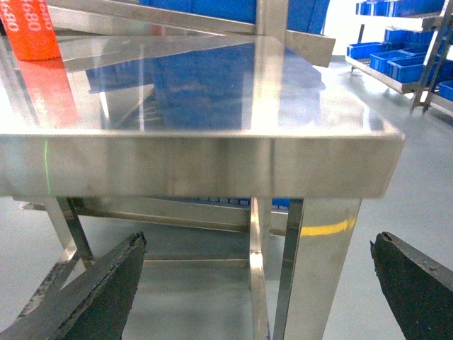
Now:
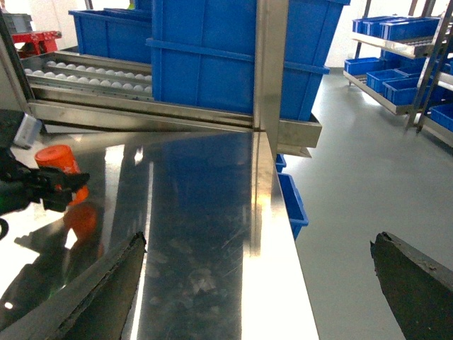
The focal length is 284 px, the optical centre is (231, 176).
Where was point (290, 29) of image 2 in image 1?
out of view
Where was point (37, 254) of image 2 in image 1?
out of view
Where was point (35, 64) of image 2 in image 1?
out of view
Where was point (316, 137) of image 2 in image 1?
[328, 50]
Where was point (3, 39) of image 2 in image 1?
out of view
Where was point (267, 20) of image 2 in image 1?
out of view
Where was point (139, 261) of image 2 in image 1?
on the gripper
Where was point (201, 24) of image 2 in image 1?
out of view
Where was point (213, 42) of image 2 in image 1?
out of view
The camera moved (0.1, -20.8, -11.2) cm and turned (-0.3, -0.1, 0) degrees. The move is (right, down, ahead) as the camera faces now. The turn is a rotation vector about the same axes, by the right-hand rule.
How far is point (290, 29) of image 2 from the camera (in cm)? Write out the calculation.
Same point in image 1: out of view, so can't triangulate
Estimated depth ≈ 69.9 cm
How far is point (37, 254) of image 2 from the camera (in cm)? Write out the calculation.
Same point in image 1: out of view, so can't triangulate
Estimated depth ≈ 36.9 cm
